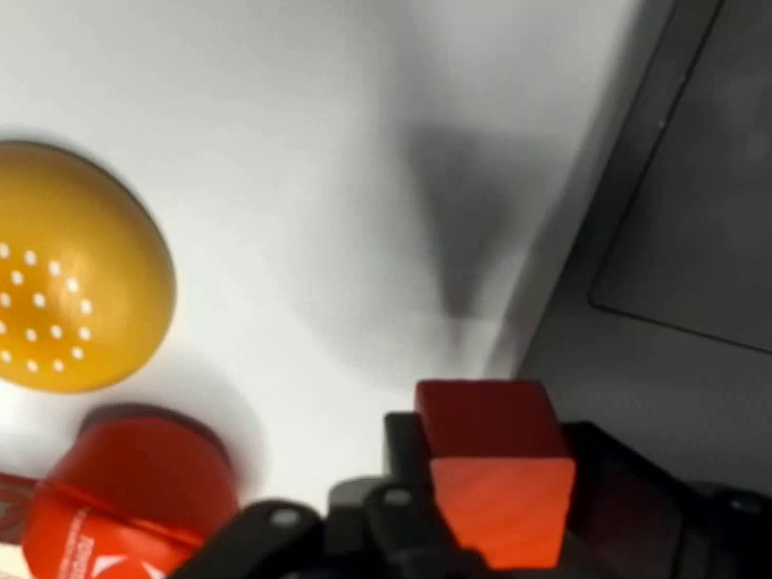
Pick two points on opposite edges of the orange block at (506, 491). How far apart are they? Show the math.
Actual size: about 4.1 cm
Endpoints: (484, 380), (523, 570)
Size in the image = sqrt((523 - 484)^2 + (570 - 380)^2) = 194 px
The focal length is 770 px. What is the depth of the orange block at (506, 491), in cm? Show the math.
Depth = focal length * actual size / size in the image = 770 * 4.1 / 194 = 16.3 cm
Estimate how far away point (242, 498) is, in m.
0.233
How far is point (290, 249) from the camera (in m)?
0.190
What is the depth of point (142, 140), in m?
0.179
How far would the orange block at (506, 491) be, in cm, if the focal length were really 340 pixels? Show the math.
Depth = focal length * actual size / size in the image = 340 * 4.1 / 194 = 7.2 cm
